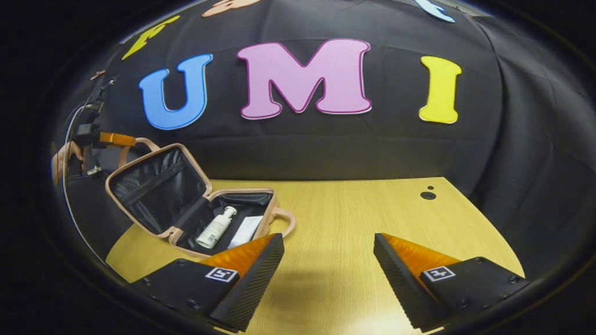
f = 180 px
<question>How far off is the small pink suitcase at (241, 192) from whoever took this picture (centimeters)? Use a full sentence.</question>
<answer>The estimated depth of the small pink suitcase at (241, 192) from the camera is 54.1cm.</answer>
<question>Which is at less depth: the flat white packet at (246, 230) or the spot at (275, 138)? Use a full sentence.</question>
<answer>In this photo, of the flat white packet at (246, 230) and the spot at (275, 138), the one closer to the camera is the flat white packet at (246, 230).</answer>
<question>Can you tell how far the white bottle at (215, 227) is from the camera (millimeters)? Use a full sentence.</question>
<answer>From the lens, the white bottle at (215, 227) is about 403mm away.</answer>
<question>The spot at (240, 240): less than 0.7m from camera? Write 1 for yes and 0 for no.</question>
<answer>1</answer>
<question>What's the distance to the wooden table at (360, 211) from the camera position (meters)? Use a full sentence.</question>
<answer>From the viewpoint of this photo, the wooden table at (360, 211) is 0.456m away.</answer>
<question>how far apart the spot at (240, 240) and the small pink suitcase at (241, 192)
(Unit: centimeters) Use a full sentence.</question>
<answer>In the real scene, the spot at (240, 240) and the small pink suitcase at (241, 192) are separated by 19.5cm, point to point.</answer>
